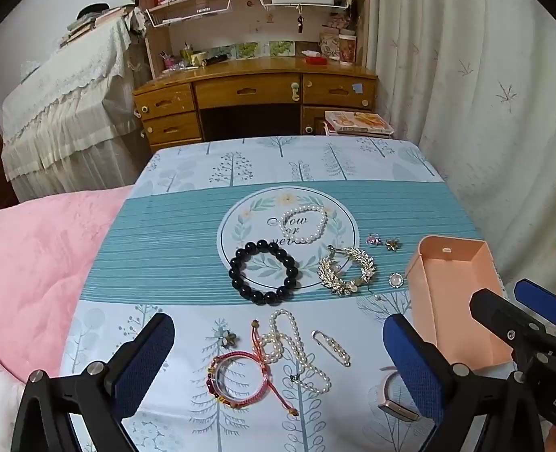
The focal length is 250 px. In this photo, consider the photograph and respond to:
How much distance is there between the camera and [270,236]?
351 mm

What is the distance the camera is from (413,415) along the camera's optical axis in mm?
172

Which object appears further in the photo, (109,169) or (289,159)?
(109,169)

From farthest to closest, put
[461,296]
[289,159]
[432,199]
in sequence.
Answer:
[289,159]
[432,199]
[461,296]

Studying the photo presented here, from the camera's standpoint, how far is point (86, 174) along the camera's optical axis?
1.178 meters

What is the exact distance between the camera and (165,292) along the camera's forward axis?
29.3 cm

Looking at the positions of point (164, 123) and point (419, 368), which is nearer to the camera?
point (419, 368)

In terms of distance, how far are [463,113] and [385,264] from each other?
1.705 feet

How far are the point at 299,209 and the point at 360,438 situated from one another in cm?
31.9

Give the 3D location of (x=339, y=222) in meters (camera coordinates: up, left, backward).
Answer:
(0.006, -0.092, -0.366)

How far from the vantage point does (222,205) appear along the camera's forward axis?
404 mm

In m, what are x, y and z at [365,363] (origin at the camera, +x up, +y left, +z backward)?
(-0.144, -0.094, -0.222)

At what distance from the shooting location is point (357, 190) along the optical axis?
0.419 metres

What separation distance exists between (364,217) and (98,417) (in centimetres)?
38.6

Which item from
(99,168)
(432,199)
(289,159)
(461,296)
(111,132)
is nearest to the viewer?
(461,296)

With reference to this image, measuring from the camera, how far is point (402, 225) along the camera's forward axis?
35.7cm

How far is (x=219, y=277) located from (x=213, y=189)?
7.48 inches

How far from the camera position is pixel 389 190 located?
1.372 ft

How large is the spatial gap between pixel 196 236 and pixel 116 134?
113.6 centimetres

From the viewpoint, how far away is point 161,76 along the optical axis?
113.6 centimetres

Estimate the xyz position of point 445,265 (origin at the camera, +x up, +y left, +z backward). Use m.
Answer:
(-0.053, -0.243, -0.296)

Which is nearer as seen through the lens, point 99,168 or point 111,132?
point 111,132

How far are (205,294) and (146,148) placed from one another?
1324mm
